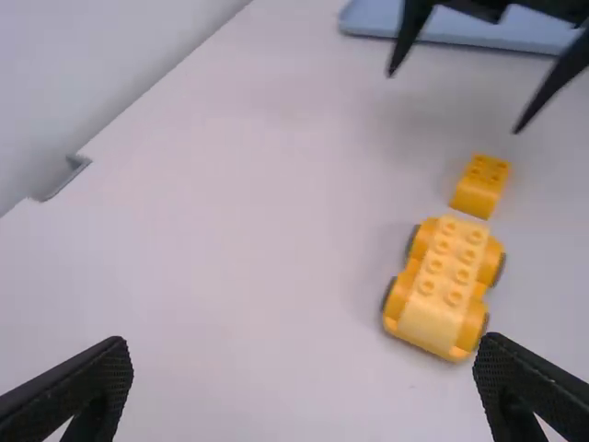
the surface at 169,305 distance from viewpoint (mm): 269
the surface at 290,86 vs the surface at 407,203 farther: surface at 290,86
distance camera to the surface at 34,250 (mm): 317
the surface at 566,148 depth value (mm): 322
